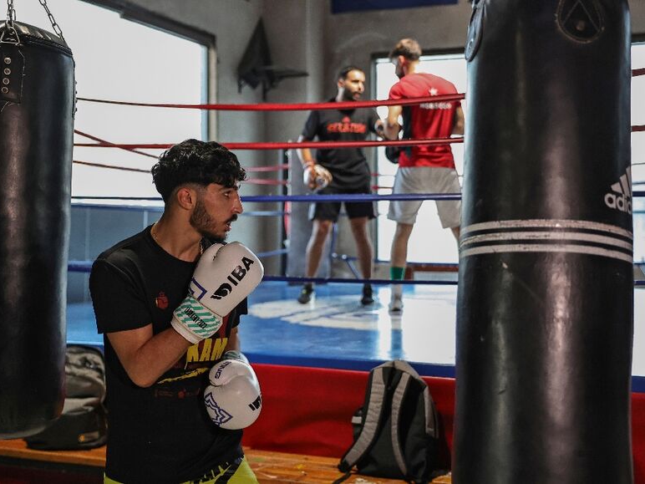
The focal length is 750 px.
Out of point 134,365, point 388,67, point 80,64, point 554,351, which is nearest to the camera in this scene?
point 554,351

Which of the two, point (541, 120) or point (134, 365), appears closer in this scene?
point (541, 120)

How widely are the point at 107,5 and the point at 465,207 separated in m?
5.01

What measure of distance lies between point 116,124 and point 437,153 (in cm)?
326

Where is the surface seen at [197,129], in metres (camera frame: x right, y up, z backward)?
(-1.16, 1.04, -6.90)

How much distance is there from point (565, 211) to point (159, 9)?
564 cm

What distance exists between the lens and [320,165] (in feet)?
13.6

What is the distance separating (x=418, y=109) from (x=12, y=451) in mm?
2249

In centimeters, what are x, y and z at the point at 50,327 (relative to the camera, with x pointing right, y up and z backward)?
(-69, -22, -188)

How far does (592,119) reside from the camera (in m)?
1.11

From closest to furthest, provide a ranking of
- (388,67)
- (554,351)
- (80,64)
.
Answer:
(554,351) < (80,64) < (388,67)

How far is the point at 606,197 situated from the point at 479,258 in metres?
0.21

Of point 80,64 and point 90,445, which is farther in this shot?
point 80,64

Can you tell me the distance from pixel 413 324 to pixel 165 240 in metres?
1.98

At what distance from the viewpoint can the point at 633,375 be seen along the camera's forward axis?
6.86ft

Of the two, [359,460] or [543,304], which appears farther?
[359,460]

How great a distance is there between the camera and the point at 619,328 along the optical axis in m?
1.13

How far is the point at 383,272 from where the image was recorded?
24.4 feet

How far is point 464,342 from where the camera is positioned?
3.87ft

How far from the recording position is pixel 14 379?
180 centimetres

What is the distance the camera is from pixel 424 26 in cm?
738

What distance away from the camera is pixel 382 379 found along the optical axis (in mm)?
2238

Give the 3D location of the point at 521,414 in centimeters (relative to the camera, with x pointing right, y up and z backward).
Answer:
(29, -25, -109)
